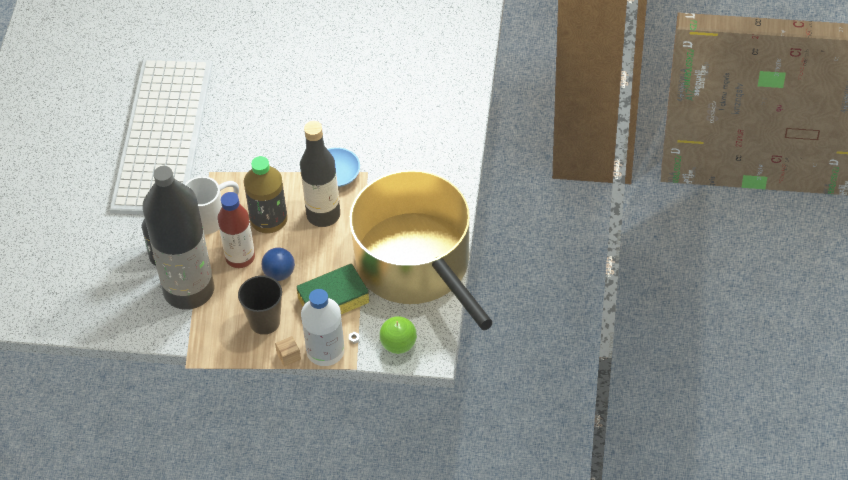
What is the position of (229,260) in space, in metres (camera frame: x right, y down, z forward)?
(-0.332, 0.035, 3.274)

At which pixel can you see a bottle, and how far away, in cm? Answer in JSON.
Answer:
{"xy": [235, 232], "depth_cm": 320.4}

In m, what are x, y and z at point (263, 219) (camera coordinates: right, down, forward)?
(-0.275, -0.035, 3.295)

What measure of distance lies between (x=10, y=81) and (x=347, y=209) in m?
0.709

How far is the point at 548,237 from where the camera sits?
430.3 cm

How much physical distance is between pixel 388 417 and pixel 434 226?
2.691 feet

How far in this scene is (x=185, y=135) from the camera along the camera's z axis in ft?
11.306

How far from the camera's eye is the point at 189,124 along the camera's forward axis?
3.465 m

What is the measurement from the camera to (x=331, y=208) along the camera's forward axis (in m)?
3.299

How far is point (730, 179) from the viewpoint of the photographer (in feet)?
14.261

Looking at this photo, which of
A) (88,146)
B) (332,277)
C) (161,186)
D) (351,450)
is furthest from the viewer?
(351,450)

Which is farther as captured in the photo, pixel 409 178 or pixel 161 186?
pixel 409 178

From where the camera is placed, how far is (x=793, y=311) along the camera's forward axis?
416.1cm

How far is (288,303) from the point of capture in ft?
10.617

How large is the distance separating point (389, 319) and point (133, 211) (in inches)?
20.74

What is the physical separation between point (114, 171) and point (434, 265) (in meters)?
0.657

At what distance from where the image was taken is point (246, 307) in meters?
3.133

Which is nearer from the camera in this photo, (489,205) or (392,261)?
(392,261)
